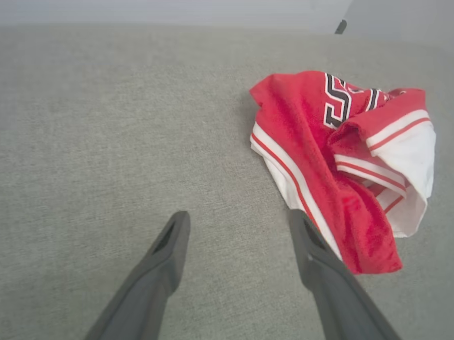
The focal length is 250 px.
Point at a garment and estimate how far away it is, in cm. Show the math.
Location: (344, 136)
Endpoints: (269, 172), (432, 172)
Span in the image = 432 - 269 = 163 px
Actual span ≈ 13.6 cm
Depth = focal length · actual span / span in the image = 250 · 13.6 / 163 = 20.9 cm
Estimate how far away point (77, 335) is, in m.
0.163
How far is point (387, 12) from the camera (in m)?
0.717
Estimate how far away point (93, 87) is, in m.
0.249
